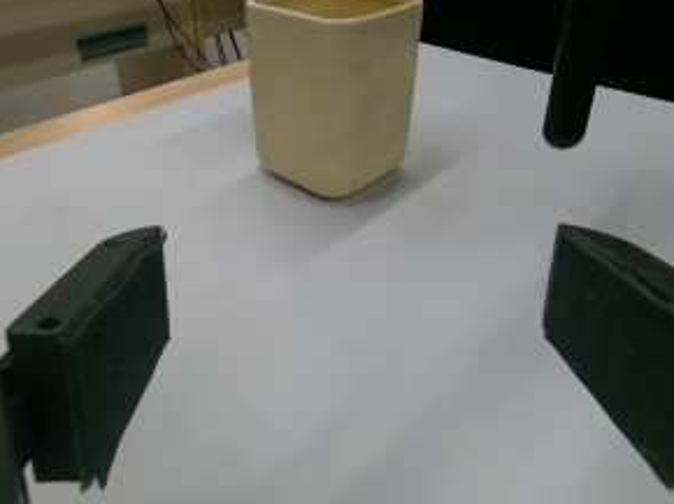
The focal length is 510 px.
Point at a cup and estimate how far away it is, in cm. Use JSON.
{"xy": [338, 87], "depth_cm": 26.5}
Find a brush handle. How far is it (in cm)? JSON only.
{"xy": [568, 75], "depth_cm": 19.1}
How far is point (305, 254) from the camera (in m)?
0.272
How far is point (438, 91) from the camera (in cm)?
46.6
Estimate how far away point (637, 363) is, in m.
0.074
